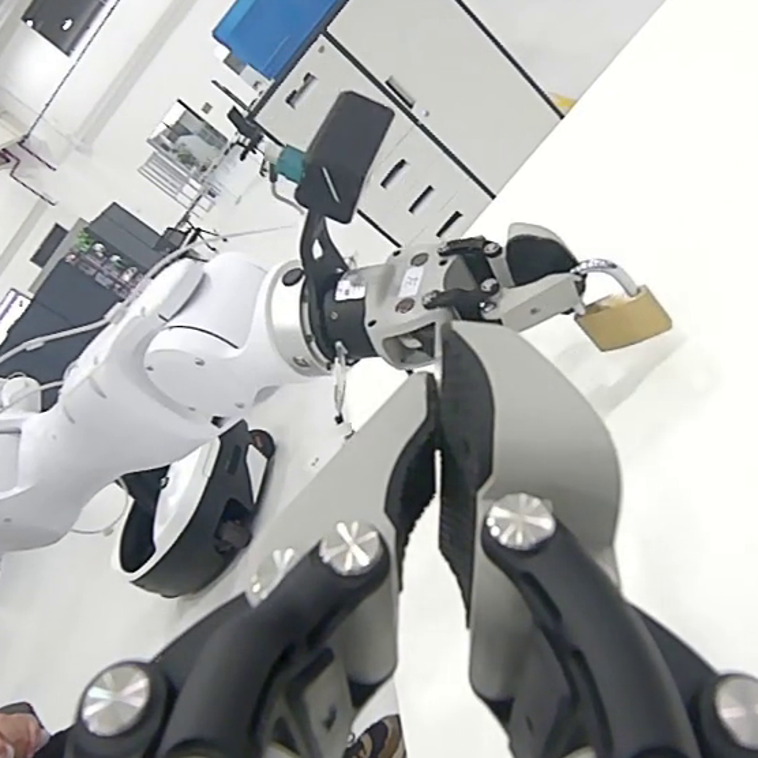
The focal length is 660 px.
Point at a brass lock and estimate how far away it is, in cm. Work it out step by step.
Location: (616, 323)
Endpoints: (584, 332), (637, 286)
Apparent size = √((637 − 584)² + (332 − 286)²) = 70 px
Real size ≈ 3.8 cm
Distance = focal length × real size ÷ apparent size = 660 × 3.8 ÷ 70 = 35.8 cm
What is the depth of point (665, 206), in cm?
44.1
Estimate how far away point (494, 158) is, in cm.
240.6
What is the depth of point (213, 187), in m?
5.08
